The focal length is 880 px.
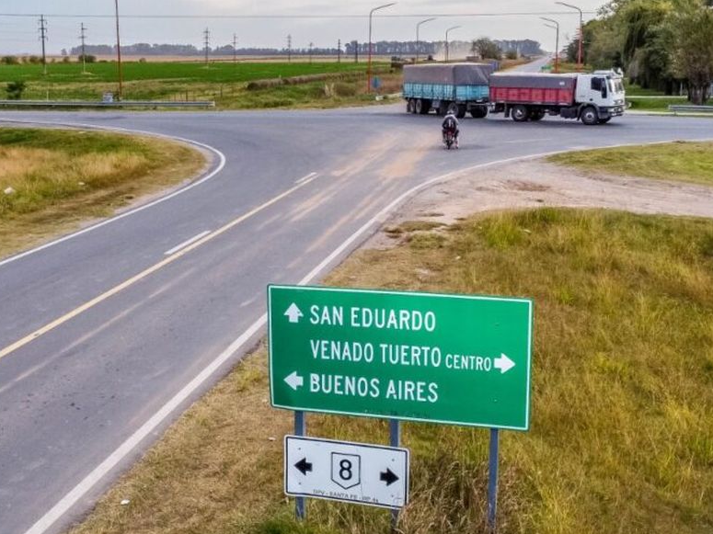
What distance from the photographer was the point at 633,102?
6146 cm

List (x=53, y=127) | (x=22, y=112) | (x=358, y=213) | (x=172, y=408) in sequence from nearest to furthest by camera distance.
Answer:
(x=172, y=408), (x=358, y=213), (x=53, y=127), (x=22, y=112)

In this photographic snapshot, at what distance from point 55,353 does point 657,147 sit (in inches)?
1063

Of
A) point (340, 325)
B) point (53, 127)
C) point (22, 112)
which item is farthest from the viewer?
point (22, 112)

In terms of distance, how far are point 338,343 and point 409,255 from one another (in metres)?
10.1

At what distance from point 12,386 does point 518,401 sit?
21.1 feet

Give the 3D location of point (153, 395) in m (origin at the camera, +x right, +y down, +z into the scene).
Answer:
(-2.28, 1.44, 9.78)

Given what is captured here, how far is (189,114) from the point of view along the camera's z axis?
169 feet

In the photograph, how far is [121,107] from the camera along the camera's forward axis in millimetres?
57841

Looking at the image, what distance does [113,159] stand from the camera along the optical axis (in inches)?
1152

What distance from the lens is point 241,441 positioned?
339 inches

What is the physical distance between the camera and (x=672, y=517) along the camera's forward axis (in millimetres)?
7724

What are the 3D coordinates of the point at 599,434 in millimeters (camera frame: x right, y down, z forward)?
(2439, 1686, 9061)

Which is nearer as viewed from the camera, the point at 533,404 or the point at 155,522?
the point at 155,522

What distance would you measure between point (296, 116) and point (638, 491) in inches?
1667

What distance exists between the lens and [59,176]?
26063 millimetres

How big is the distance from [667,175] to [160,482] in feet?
75.8

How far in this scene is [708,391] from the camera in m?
10.5

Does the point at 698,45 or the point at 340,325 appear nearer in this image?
the point at 340,325

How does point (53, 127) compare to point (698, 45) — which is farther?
point (698, 45)

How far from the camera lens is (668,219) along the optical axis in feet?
64.6

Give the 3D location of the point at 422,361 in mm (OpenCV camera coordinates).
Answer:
(456, 659, 6188)

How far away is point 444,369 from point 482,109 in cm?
4050
